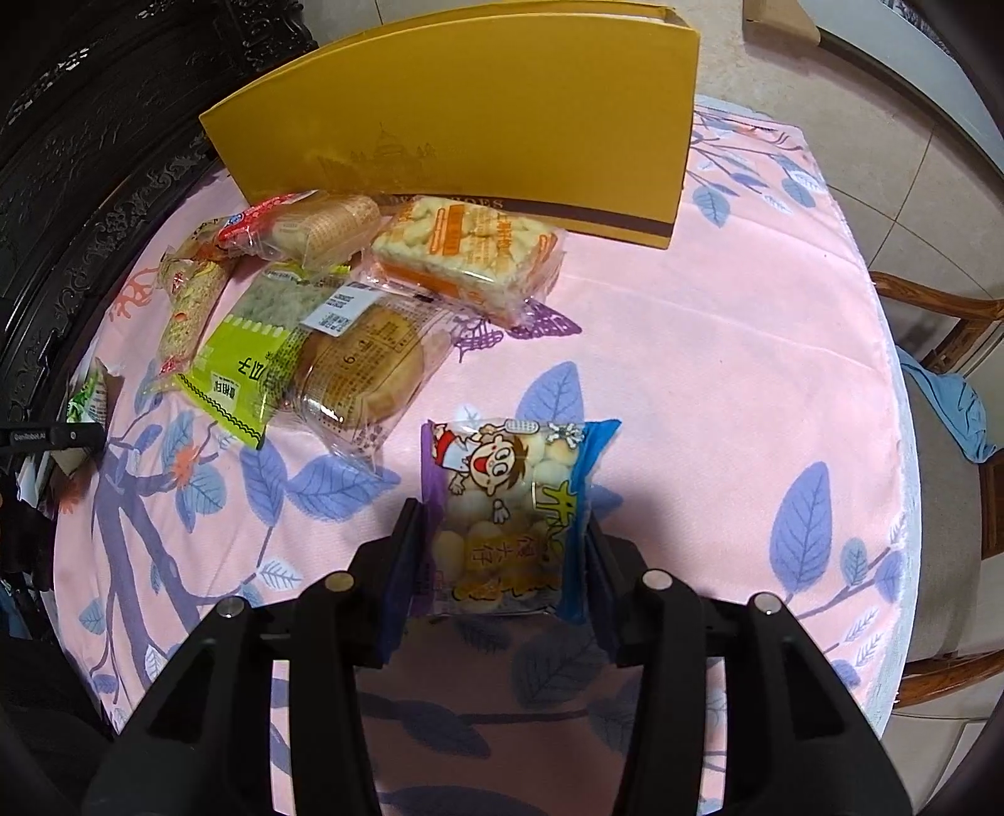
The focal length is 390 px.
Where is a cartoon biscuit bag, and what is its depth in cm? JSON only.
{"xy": [503, 486], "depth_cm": 10.4}
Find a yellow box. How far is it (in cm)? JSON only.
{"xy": [552, 108], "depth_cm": 12.8}
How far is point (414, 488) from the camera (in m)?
0.14
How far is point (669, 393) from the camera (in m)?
0.14
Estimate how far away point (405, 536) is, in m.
0.10
